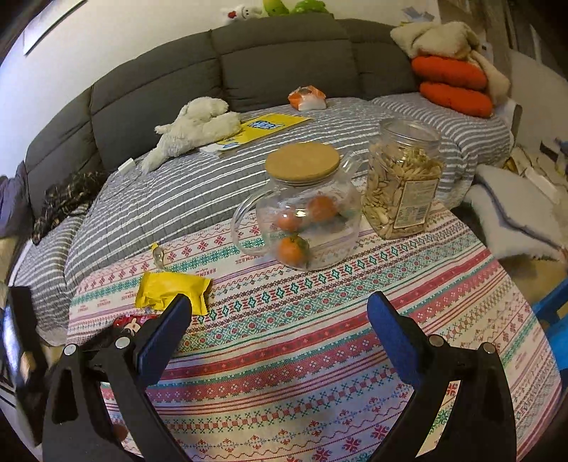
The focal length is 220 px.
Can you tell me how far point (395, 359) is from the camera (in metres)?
0.072

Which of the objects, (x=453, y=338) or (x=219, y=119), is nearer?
(x=453, y=338)

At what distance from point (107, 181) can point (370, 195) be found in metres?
0.830

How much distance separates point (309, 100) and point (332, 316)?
62.2cm

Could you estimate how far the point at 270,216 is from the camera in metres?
0.244

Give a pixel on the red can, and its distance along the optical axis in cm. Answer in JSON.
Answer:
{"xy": [131, 321], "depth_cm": 20.2}

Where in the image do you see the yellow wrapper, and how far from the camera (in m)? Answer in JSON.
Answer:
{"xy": [170, 290], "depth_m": 0.267}

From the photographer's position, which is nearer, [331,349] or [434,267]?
[331,349]

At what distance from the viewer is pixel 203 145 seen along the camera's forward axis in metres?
0.483

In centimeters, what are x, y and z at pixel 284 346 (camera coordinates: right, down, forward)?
(0.5, 11.6, 20.9)

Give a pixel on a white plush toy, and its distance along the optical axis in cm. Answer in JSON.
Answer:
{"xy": [198, 123], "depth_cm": 46.9}

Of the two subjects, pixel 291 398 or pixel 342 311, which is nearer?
pixel 291 398

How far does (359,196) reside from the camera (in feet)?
0.821

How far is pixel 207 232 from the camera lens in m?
0.340

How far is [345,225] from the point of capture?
247 mm

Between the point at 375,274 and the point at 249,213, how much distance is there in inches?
8.59

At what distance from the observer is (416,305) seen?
8.22 inches

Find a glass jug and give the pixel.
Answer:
(305,209)

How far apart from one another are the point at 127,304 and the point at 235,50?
34.67 inches

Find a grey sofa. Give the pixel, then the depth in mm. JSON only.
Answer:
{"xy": [248, 66], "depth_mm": 631}

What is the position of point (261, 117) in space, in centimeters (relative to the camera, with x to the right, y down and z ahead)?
(-5.3, -34.7, 57.9)

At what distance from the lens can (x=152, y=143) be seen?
647 millimetres
